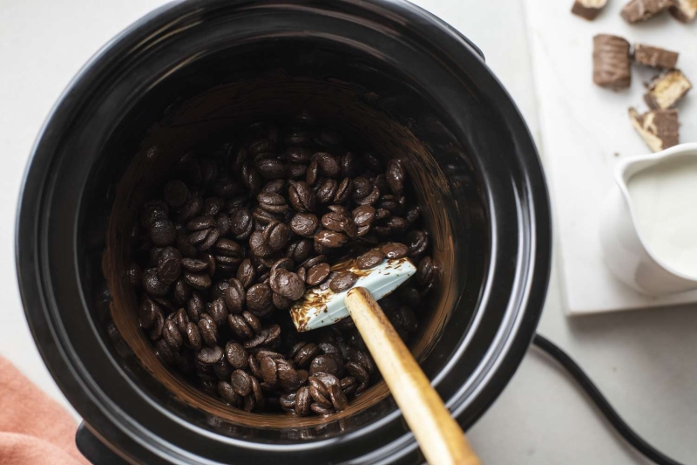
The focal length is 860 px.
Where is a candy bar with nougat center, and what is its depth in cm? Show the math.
Location: (657, 127)
Edges: (629, 114), (679, 139)
Size in the image = sqrt((679 - 629)**2 + (139 - 114)**2) = 56 px
Actual size ~ 3.4 cm
Distance from the camera = focal length * actual size / size in the image = 860 * 3.4 / 56 = 52.2 cm
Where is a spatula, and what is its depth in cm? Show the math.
Location: (389, 355)
Edges: (332, 268), (461, 463)
Size in the image = sqrt((461 - 332)**2 + (463 - 268)**2) = 234 px
Actual size ~ 10.3 cm
Distance from the camera = focal length * actual size / size in the image = 860 * 10.3 / 234 = 37.9 cm
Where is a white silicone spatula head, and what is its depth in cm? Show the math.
Location: (334, 302)
Edges: (293, 320), (411, 263)
Size in the image = sqrt((411 - 293)**2 + (320 - 263)**2) = 131 px
Actual size ~ 6.9 cm
Distance from the camera = focal length * actual size / size in the image = 860 * 6.9 / 131 = 45.3 cm
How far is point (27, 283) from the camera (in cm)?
37.8
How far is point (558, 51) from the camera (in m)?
0.539
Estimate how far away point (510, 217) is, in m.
0.395
